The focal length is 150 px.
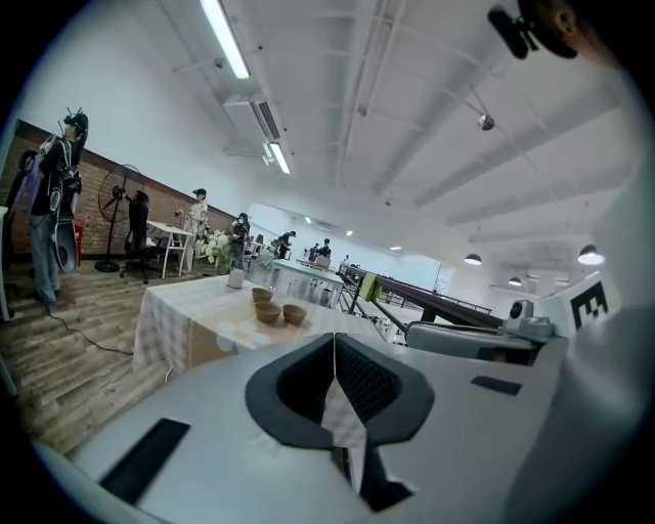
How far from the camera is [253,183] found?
3.910m

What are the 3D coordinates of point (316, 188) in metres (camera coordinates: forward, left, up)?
(4.047, 0.376, 2.064)

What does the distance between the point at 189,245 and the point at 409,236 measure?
5034mm

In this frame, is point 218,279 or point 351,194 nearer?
point 218,279

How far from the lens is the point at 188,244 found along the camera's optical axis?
205.8 cm

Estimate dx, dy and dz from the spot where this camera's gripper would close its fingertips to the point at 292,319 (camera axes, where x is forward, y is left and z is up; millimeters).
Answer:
(501, 167, -187)

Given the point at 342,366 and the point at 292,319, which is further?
the point at 292,319

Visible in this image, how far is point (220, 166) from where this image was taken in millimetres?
2610

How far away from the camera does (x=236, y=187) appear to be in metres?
3.389

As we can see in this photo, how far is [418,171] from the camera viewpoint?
108.08 inches

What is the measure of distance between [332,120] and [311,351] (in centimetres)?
311.7

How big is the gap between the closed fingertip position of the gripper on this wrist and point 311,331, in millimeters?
553

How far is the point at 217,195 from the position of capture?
2.899 metres

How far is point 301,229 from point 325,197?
1245 millimetres

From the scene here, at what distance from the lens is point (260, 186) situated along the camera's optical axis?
4.041 meters

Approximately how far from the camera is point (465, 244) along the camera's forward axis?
390.7 cm

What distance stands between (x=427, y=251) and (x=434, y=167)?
2.326 metres

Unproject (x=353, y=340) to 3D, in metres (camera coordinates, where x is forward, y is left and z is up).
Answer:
(0.097, -0.016, -0.053)

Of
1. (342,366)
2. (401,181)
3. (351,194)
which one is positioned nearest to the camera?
(342,366)

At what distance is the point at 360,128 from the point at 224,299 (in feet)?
9.934

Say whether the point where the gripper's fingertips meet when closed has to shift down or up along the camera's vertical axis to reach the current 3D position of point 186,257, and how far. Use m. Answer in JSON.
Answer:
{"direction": "up", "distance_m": 0.141}

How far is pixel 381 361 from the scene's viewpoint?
0.068m

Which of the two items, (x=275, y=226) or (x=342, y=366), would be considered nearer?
(x=342, y=366)

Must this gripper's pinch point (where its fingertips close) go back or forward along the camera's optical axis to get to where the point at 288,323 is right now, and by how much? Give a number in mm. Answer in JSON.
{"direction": "forward", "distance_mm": 495}

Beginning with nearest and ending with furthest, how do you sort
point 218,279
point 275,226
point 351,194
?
point 218,279, point 351,194, point 275,226

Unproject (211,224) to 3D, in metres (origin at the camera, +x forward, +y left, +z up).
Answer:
(3.035, 2.789, 0.890)

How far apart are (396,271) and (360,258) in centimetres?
119.3
